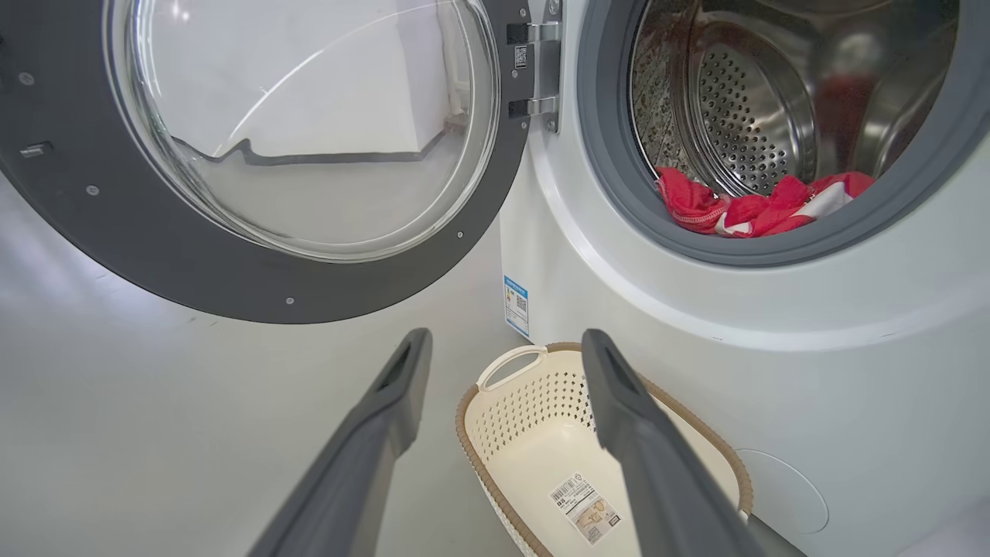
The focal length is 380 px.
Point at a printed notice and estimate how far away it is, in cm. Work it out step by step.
Pixel: (575, 497)
Endpoints: (570, 520), (599, 495)
Size in pixels = √((599 - 570)² + (520 - 495)²) = 38 px
True size ≈ 5.3 cm
Depth = focal length · true size / size in pixels = 380 · 5.3 / 38 = 53.0 cm
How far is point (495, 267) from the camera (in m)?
1.029
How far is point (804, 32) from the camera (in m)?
0.519
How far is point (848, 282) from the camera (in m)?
0.303
